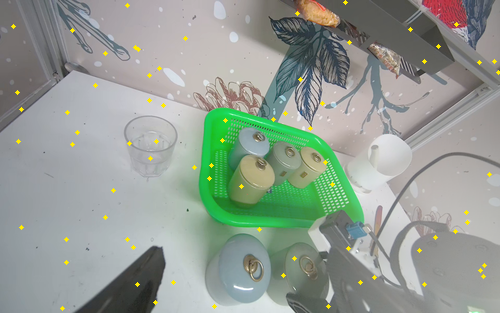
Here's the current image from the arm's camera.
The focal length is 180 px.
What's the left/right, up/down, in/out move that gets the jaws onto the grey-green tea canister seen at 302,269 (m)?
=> 0.083 meters to the right, then 0.171 meters down, then 0.096 meters forward
